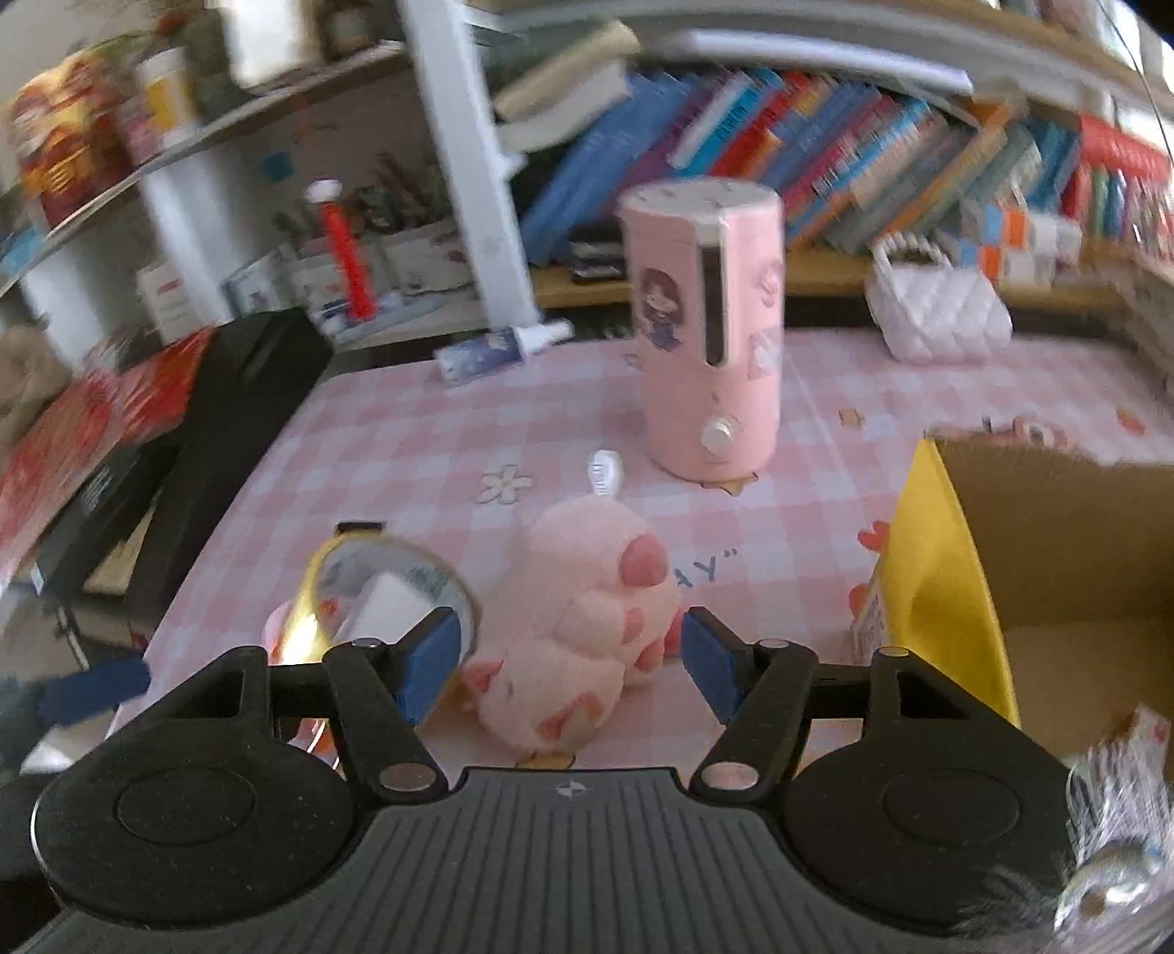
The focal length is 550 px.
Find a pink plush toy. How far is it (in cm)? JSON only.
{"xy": [580, 621], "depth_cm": 19.5}
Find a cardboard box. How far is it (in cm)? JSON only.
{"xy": [1025, 568], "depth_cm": 17.4}
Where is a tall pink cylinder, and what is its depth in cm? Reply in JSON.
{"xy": [703, 243], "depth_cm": 22.2}
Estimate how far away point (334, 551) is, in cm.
22.3
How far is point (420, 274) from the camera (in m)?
0.606
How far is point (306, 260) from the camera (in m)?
0.613
